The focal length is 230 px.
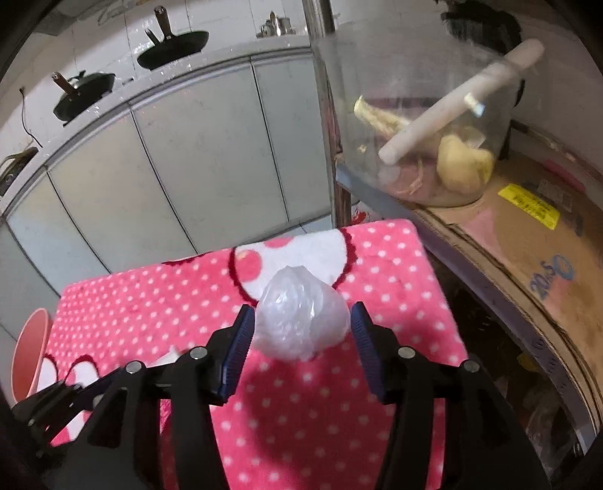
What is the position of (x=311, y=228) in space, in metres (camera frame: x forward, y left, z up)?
(0.994, -0.041, 0.084)

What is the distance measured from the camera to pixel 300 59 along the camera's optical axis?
57.3 centimetres

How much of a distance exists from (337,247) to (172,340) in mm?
174

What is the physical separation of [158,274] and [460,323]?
1.913 ft

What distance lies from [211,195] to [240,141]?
210 mm

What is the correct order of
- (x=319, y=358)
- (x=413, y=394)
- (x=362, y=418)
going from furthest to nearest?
1. (x=319, y=358)
2. (x=362, y=418)
3. (x=413, y=394)

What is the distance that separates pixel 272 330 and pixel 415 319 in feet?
0.34

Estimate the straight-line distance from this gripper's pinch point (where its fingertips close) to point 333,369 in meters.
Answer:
0.05

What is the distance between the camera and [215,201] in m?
0.77

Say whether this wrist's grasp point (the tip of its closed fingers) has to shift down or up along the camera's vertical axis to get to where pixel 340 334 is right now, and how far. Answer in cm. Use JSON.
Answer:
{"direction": "down", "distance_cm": 1.9}

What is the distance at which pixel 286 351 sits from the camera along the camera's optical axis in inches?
5.10

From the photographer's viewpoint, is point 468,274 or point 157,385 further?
point 468,274

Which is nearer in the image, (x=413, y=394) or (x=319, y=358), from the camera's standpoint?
(x=413, y=394)

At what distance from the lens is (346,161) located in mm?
281

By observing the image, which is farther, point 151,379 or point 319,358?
point 319,358

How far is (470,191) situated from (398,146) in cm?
9.8

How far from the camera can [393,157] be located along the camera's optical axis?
0.24 m

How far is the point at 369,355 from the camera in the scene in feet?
0.28

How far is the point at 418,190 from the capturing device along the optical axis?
20.8 centimetres

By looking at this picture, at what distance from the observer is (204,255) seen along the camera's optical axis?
22.6 centimetres

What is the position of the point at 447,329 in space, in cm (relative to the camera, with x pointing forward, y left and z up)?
(13.8, -10.5, -6.0)

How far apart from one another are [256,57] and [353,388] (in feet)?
2.62

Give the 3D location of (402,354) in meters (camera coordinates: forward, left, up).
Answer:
(0.075, -0.038, -0.040)

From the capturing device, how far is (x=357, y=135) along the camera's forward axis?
28.4cm

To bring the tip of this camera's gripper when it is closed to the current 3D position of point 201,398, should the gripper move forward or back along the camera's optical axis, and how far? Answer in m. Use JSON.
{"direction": "back", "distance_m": 0.075}

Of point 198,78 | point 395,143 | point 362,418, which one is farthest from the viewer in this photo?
point 198,78

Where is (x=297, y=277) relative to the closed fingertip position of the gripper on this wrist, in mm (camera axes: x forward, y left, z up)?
(6, 4, 19)
